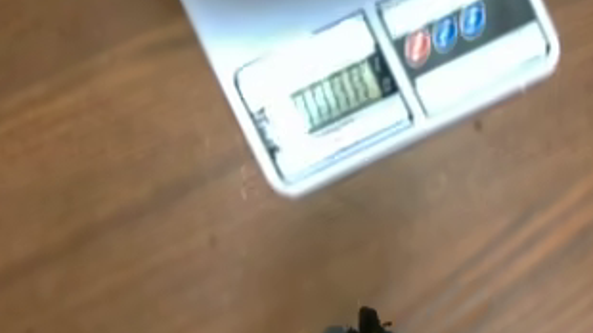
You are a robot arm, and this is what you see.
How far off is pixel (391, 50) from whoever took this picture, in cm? 28.3 cm
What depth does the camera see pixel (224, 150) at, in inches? 12.2 in
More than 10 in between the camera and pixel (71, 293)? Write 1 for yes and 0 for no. 1
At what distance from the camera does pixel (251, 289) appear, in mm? 308 mm
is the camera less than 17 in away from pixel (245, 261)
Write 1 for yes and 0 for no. 1
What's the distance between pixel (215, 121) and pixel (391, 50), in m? 0.093 m
